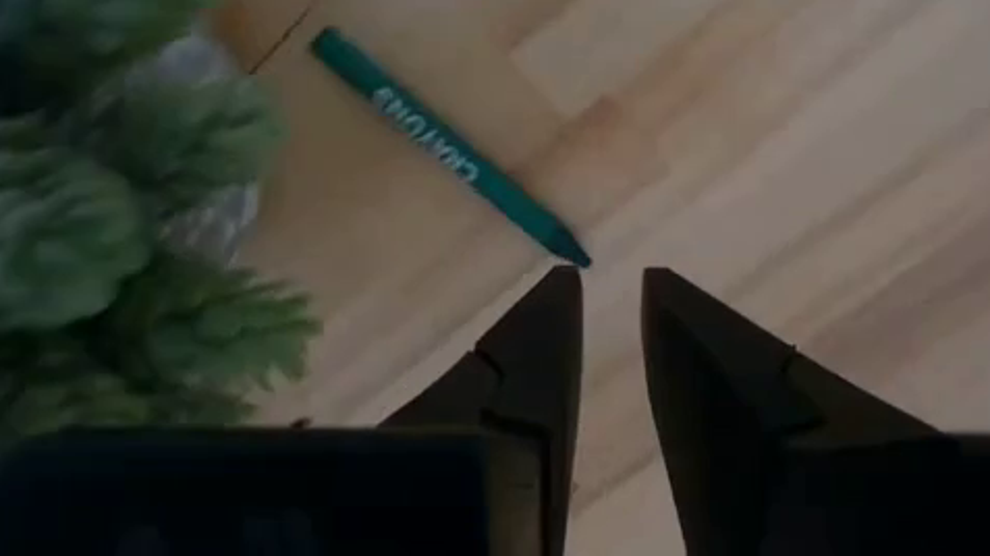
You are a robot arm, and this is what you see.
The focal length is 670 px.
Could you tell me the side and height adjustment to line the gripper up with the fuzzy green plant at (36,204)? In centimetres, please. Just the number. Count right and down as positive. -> [-6.5, -3.0]
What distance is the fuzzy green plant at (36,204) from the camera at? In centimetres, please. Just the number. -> 7.0
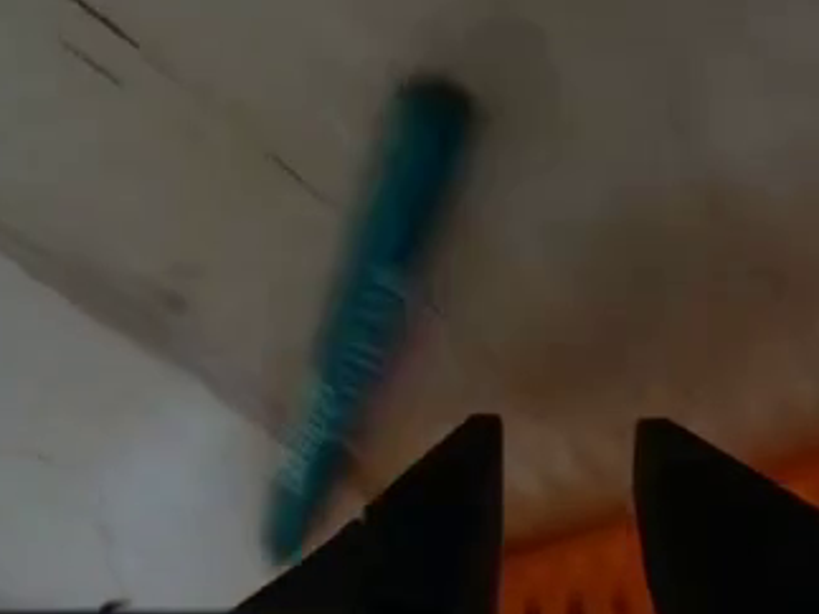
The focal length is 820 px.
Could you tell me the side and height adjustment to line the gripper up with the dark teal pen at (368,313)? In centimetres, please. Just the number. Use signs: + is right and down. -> [-2.7, -2.2]
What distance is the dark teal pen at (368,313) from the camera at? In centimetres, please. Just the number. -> 9.9
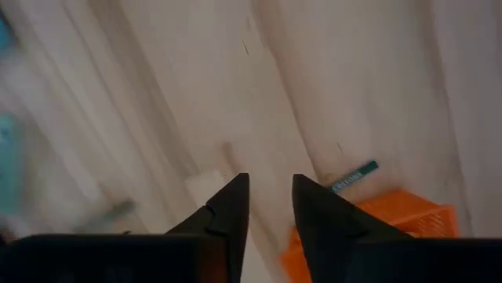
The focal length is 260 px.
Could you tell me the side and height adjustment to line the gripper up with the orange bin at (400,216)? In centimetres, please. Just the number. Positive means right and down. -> [11.9, 8.0]
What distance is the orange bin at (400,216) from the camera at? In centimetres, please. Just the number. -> 22.1
